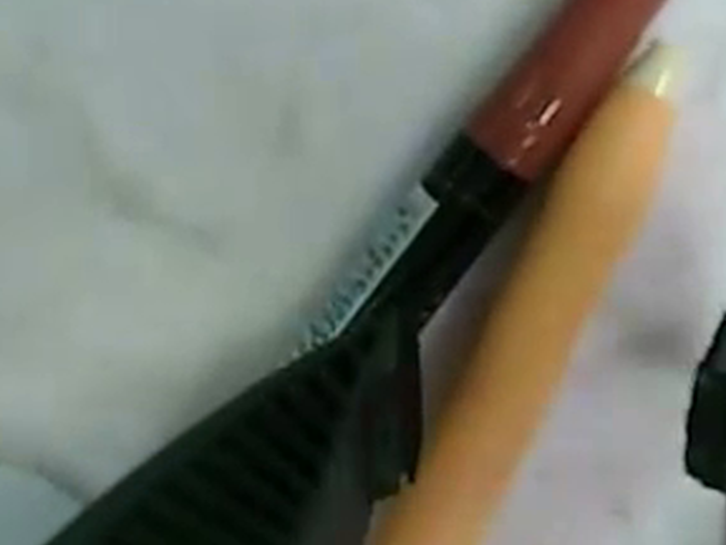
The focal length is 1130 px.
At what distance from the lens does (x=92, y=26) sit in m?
0.133

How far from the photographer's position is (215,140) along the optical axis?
133 millimetres

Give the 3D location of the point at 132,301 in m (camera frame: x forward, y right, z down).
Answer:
(0.139, -0.027, 0.003)

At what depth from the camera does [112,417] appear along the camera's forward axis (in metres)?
0.142

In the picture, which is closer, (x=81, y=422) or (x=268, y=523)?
(x=268, y=523)

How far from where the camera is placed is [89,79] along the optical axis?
0.439ft

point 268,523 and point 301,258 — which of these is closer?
point 268,523

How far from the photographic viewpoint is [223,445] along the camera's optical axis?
0.110 m

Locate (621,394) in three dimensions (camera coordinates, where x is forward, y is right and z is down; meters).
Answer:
(0.132, 0.030, 0.014)

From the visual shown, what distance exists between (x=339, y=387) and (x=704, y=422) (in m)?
0.037

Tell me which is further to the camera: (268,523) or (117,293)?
(117,293)

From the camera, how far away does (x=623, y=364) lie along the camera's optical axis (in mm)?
131

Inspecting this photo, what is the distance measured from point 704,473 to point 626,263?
2.7cm

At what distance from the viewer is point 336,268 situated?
134 mm

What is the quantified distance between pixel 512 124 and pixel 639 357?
0.032m

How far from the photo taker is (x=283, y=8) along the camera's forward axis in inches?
5.06

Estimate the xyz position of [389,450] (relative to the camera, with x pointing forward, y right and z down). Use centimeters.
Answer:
(12.8, 0.3, 2.0)

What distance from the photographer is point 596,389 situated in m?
0.132

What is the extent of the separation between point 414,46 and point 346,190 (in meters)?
0.018

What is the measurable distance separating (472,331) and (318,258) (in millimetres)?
20
